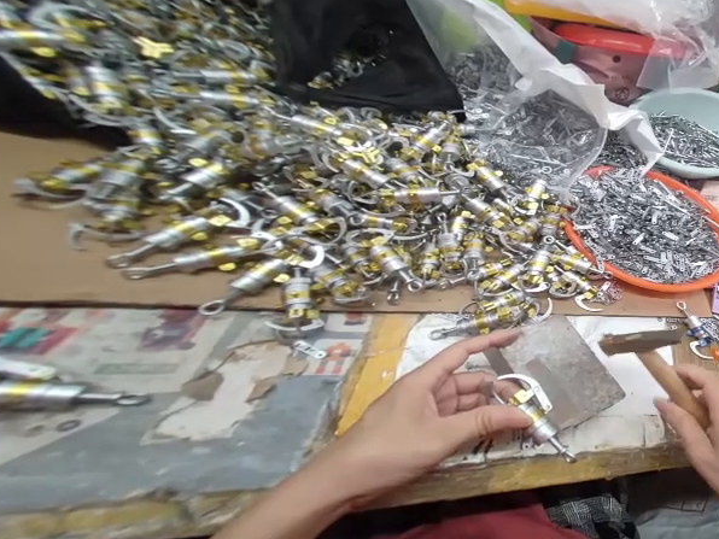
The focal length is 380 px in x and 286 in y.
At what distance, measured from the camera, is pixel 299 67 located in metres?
0.45

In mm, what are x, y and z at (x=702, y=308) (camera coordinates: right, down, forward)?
(331, 74, 344)

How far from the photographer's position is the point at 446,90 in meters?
0.46

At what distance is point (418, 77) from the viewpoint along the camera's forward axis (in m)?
0.46

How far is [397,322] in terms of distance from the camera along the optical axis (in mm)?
395

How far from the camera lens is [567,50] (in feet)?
1.48

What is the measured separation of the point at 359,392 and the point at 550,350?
0.468 feet

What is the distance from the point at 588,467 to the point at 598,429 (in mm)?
34

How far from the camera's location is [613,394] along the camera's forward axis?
27.0 cm

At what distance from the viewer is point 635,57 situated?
0.41 meters

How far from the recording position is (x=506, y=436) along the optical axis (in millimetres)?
322

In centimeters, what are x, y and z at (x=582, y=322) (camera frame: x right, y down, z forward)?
(17.9, 7.8, 36.4)

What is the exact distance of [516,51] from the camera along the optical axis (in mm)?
386

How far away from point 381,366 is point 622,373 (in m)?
0.20

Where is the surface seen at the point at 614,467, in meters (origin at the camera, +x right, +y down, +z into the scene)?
(0.167, 0.219, 0.285)

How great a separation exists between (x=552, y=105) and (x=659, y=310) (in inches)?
15.49

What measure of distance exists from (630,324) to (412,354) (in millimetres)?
199
